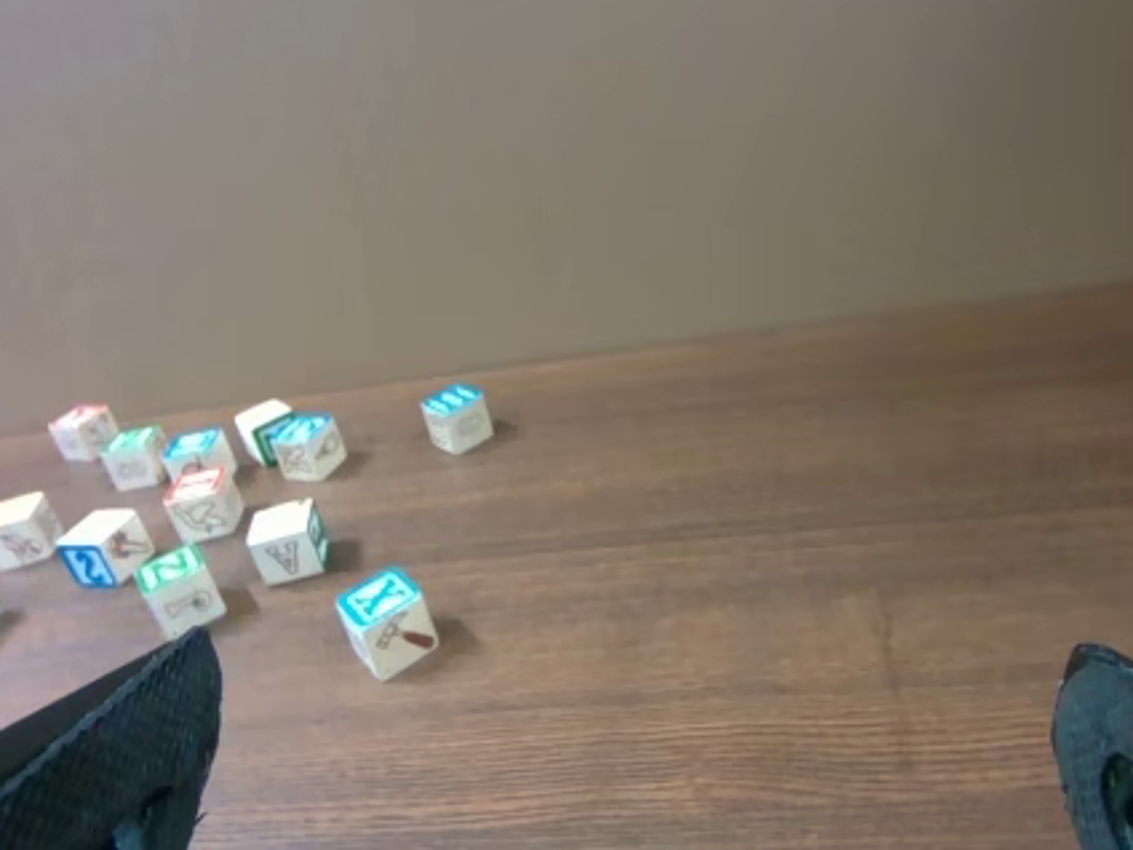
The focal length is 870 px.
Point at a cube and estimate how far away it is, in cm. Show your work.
Pixel: (383, 608)
Edge pixels: (367, 580), (409, 663)
Span in pixels = √((409 - 367)² + (663 - 580)²) = 93 px
True span ≈ 4.0 cm
Depth = focal length · true span / span in pixels = 870 · 4.0 / 93 = 37.4 cm
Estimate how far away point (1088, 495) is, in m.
0.400
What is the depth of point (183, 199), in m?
0.605
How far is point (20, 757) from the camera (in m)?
0.066
